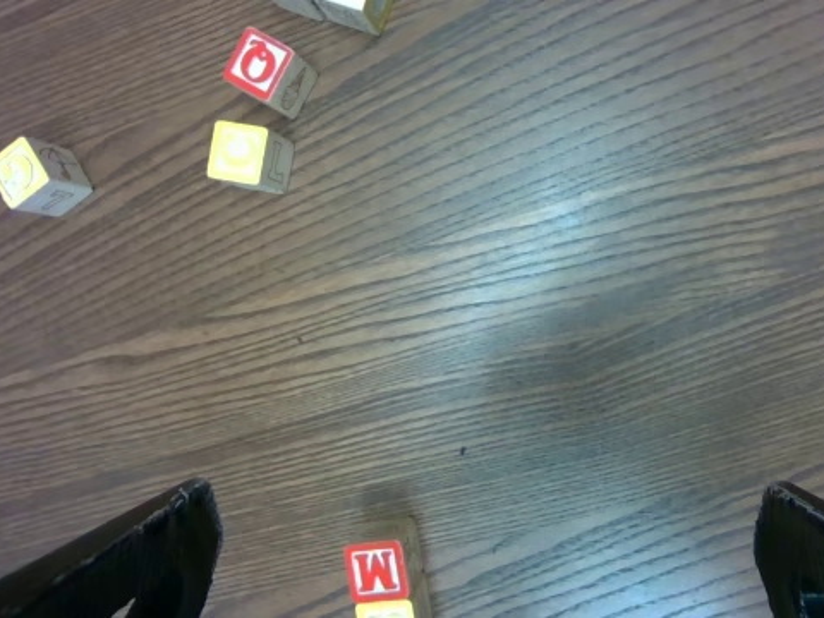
**I need the distance between the fingertips and the block near column 36, row 174. Answer in a sentence.**
It's 33.6 cm.

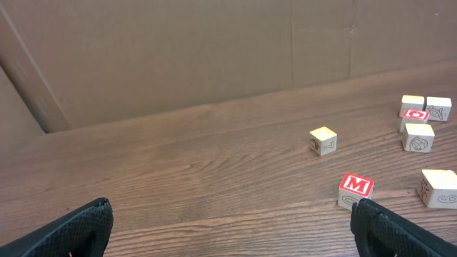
**I need the distance between the fingertips and the block near column 358, row 185. Answer in a sentence.**
It's 22.7 cm.

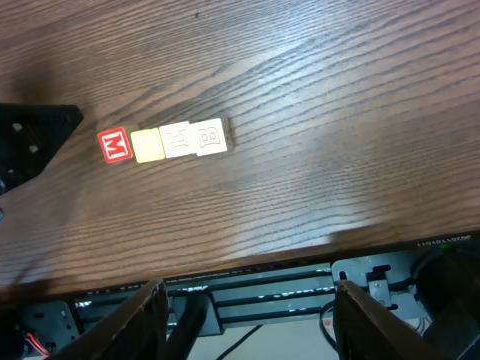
**I need the distance between the fingertips and the block near column 146, row 138. Answer in a sentence.**
It's 24.4 cm.

